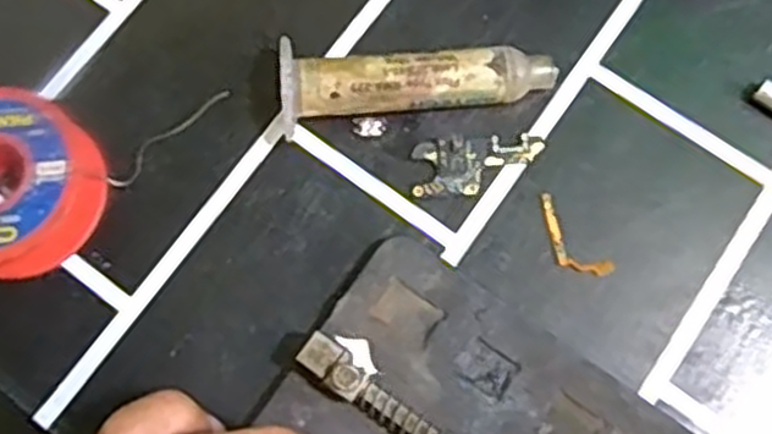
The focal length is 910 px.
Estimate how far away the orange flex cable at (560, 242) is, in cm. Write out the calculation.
Endpoints: (539, 198), (610, 275)
True size ≈ 3.2 cm
Apparent size = √((610 − 539)² + (275 − 198)²) = 105 px
Depth = focal length × true size / apparent size = 910 × 3.2 / 105 = 27.7 cm
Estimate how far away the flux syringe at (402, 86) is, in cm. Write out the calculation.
Endpoints: (278, 86), (554, 86)
True size ≈ 8.9 cm
Apparent size = 554 − 278 = 276 px
Depth = focal length × true size / apparent size = 910 × 8.9 / 276 = 29.3 cm
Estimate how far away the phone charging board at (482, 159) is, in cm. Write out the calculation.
Endpoints: (410, 154), (545, 146)
True size ≈ 4.3 cm
Apparent size = √((545 − 410)² + (154 − 146)²) = 135 px
Depth = focal length × true size / apparent size = 910 × 4.3 / 135 = 29.0 cm
